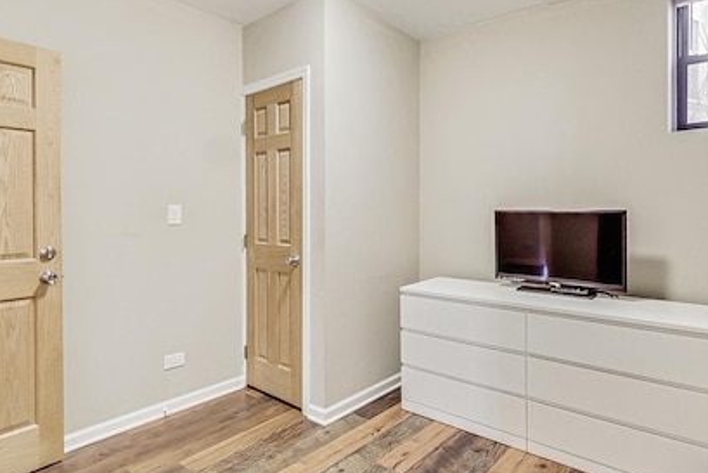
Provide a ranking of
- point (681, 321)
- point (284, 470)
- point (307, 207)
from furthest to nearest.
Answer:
point (307, 207), point (284, 470), point (681, 321)

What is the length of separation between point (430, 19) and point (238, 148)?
1.60m

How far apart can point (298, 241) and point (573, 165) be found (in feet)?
5.77

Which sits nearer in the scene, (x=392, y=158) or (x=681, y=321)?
(x=681, y=321)

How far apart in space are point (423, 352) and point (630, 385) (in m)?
1.14

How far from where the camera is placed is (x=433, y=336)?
8.93 feet

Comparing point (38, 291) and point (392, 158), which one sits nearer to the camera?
point (38, 291)

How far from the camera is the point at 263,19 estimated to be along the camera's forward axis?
3.05 m

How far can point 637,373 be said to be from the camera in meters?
1.96

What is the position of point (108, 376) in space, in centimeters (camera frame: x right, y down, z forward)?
(-137, 78, 265)

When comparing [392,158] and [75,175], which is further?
[392,158]

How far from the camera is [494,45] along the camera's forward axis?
2.96 meters

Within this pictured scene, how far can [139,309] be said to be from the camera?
276 cm

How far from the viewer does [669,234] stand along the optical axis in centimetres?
231

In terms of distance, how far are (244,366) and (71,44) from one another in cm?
225

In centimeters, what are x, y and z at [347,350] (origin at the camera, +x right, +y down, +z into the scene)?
(-3, 72, 286)

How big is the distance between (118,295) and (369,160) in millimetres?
1708

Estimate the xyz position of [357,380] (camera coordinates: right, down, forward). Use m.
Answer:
(0.04, 0.93, 2.95)

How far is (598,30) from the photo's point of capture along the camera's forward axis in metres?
2.51

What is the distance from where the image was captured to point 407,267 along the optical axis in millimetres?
3336

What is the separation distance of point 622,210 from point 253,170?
7.63ft

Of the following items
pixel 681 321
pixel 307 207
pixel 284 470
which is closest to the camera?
pixel 681 321

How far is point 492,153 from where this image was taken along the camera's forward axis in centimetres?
301
